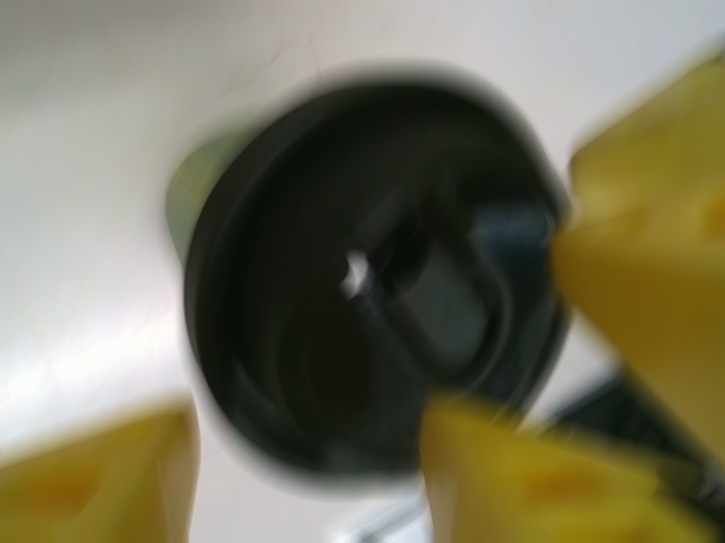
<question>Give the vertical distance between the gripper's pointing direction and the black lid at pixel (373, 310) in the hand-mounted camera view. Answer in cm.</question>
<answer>2.1 centimeters up</answer>
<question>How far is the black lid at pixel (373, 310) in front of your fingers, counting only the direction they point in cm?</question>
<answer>0.5 centimeters</answer>
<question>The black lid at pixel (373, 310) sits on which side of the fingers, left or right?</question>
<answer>right</answer>
